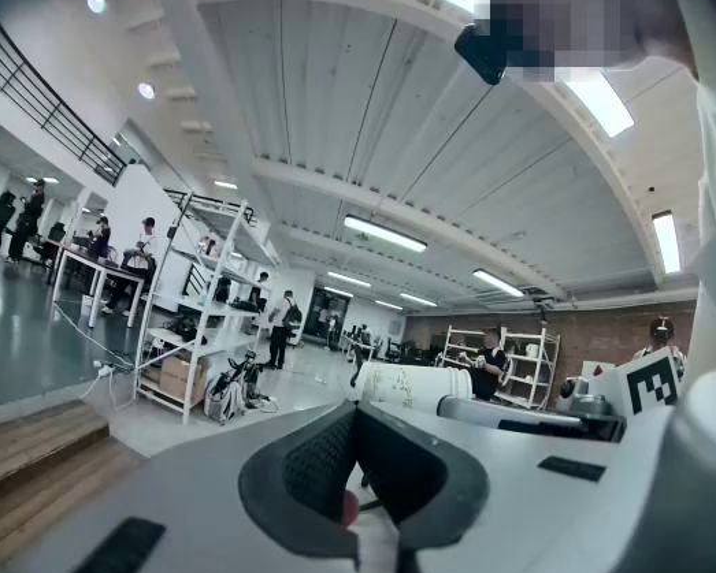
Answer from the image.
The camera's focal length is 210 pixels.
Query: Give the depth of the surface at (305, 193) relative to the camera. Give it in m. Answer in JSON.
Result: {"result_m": 2.98}
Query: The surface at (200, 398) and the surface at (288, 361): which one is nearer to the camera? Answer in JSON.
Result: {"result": "surface at (200, 398)"}
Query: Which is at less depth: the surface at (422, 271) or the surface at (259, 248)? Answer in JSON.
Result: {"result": "surface at (259, 248)"}
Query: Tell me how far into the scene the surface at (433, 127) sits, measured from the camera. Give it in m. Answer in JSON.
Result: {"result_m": 1.49}
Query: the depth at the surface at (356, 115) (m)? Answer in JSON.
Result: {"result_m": 1.57}
